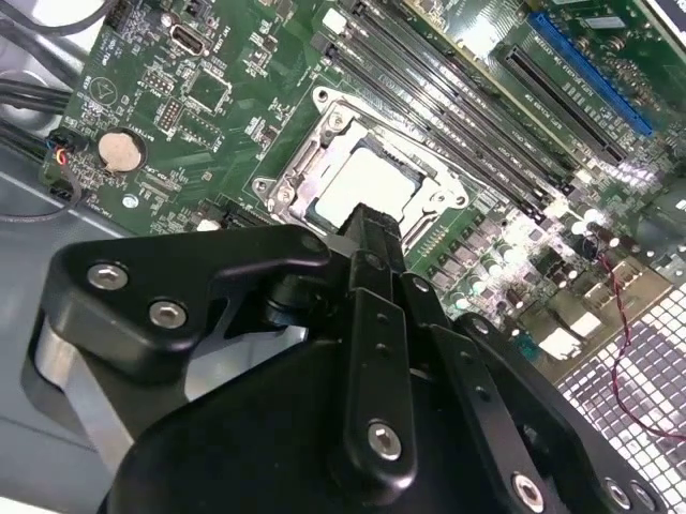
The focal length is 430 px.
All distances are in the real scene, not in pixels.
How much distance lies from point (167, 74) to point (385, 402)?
0.624 ft

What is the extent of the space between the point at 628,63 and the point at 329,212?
0.481 feet

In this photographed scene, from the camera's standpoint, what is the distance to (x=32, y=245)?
188 mm

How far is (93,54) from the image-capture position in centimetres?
19.2

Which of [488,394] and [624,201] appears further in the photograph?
[624,201]

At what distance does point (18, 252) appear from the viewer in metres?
0.18

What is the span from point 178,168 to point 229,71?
5.7 centimetres

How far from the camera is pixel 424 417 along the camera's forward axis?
0.271 feet

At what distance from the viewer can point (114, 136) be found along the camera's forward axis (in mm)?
204

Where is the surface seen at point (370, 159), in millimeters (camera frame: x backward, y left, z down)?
(-216, -15, -48)

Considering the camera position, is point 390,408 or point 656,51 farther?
point 656,51

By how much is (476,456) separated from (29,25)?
10.03 inches

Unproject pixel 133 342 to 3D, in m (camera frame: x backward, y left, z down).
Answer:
(-0.067, 0.033, 0.014)

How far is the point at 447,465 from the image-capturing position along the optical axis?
7.3 cm

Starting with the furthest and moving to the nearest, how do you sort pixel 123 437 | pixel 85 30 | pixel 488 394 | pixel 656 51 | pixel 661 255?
1. pixel 661 255
2. pixel 85 30
3. pixel 656 51
4. pixel 488 394
5. pixel 123 437

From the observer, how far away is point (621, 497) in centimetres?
7.8

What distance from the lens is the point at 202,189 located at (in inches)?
8.89

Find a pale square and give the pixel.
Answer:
(364, 187)
